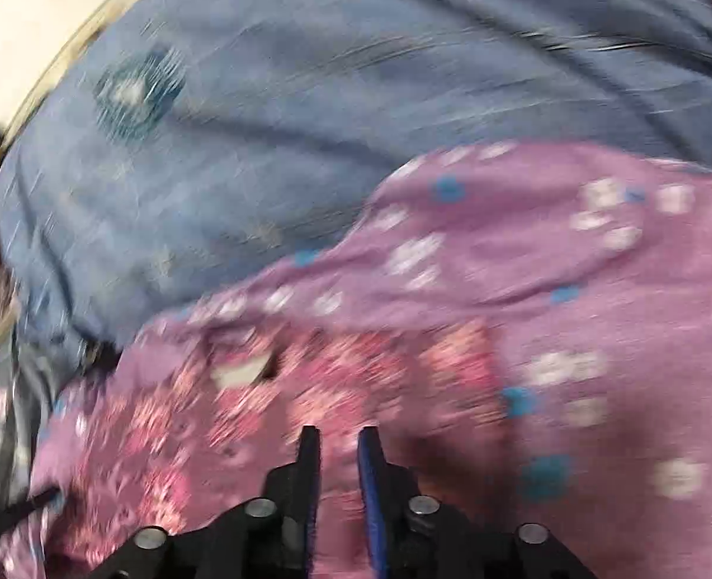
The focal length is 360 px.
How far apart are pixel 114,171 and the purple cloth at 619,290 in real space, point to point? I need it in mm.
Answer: 526
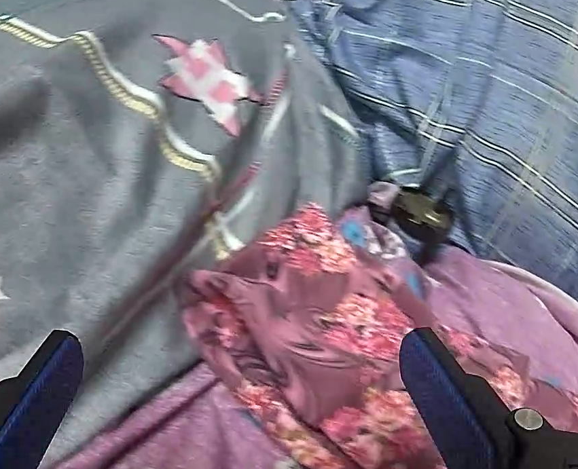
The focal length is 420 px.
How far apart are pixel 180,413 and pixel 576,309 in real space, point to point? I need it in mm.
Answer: 284
